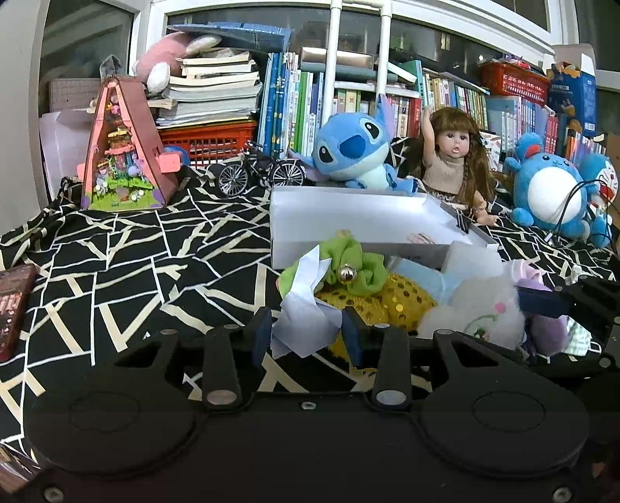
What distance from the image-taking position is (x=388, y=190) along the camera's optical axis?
1.714ft

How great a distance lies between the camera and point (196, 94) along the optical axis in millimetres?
487

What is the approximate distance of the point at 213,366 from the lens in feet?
0.234

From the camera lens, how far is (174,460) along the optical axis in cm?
3.8

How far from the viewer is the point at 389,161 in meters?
0.603

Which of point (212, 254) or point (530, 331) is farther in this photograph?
point (212, 254)

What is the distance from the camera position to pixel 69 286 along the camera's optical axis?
23.3cm

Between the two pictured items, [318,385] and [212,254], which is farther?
[212,254]

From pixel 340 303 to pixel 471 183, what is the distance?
1.547 feet

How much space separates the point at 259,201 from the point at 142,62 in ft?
1.371

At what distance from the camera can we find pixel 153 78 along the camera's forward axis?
437 millimetres

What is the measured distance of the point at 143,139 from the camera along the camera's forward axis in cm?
40.9

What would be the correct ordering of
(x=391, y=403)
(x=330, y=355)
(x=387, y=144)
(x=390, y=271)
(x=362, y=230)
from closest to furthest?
(x=391, y=403) → (x=330, y=355) → (x=390, y=271) → (x=362, y=230) → (x=387, y=144)

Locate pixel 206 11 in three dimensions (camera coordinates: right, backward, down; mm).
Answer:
(-297, -600, -683)

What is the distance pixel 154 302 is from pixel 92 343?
7.3 centimetres

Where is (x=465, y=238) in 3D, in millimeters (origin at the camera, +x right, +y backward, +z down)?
(242, -401, -9)

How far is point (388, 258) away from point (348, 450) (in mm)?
277
